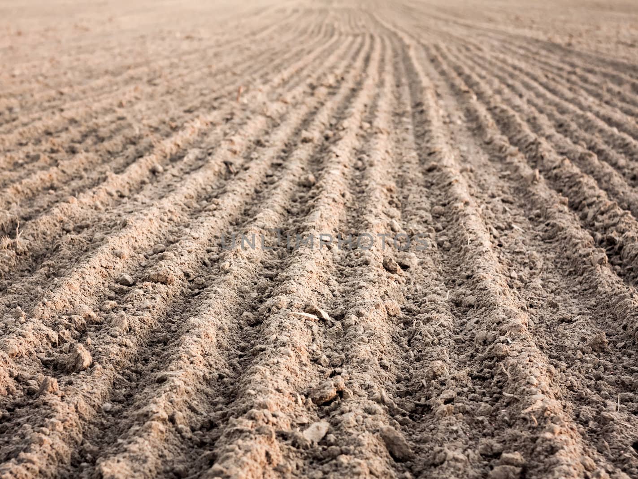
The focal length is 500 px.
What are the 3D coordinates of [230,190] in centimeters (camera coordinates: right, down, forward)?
(-68, -38, 384)

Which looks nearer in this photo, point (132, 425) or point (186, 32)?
point (132, 425)

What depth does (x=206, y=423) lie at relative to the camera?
202 centimetres

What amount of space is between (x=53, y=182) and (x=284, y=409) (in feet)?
9.80

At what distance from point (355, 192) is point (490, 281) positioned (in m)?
1.44

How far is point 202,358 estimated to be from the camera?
2.28 metres

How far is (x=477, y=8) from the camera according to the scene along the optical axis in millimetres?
17301

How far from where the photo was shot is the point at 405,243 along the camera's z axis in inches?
132

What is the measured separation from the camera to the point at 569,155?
15.2ft

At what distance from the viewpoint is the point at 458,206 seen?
3.69 metres

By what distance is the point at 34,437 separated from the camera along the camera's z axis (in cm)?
186

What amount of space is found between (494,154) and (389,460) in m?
3.66

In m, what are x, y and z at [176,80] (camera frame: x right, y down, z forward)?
(-2.04, -2.28, 7.13)

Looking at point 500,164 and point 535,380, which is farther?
point 500,164

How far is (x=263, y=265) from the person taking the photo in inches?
121

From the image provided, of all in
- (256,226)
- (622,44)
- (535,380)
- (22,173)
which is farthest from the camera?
(622,44)

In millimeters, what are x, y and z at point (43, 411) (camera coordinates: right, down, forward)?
(-1107, 691, 2004)

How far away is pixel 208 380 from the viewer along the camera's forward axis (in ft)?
7.23

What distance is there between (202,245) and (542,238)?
91.9 inches

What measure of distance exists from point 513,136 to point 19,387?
4.82 m

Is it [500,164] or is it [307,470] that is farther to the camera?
[500,164]

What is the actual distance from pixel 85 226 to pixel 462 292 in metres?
2.48

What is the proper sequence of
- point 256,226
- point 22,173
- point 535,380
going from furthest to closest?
point 22,173, point 256,226, point 535,380
